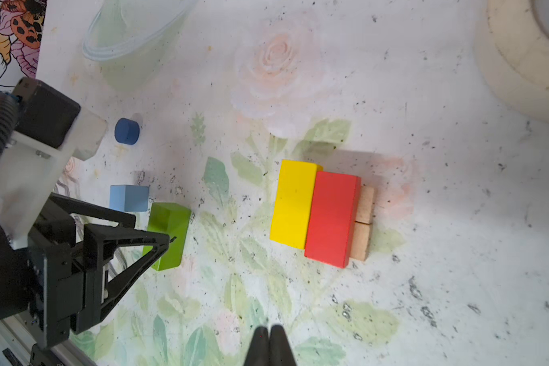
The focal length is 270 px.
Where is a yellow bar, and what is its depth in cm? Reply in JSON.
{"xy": [298, 172], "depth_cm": 20.4}
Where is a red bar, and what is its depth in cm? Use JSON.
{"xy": [338, 187], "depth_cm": 18.8}
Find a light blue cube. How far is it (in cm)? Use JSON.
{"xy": [128, 197], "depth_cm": 31.1}
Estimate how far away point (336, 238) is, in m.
0.187
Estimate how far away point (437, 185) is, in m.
0.185
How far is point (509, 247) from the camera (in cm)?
16.4
